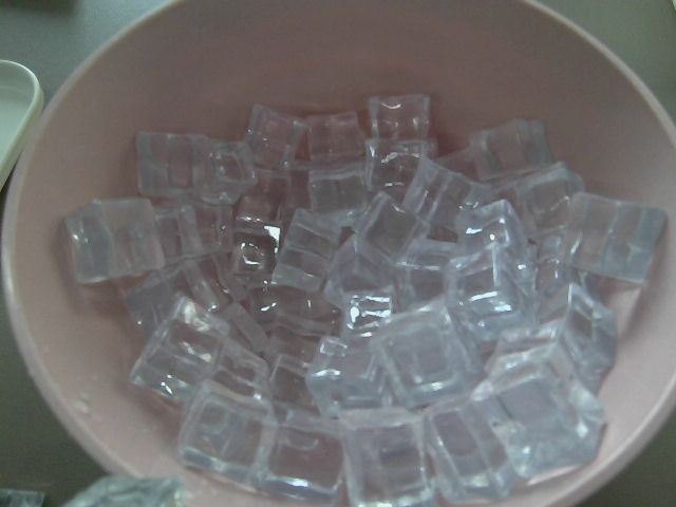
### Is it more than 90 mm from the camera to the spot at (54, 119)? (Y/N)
Y

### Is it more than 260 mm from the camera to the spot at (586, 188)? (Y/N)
N

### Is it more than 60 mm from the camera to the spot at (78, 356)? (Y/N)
Y

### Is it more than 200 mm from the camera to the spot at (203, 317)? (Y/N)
N

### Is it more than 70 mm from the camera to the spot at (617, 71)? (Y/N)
Y

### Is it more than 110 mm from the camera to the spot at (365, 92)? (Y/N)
Y

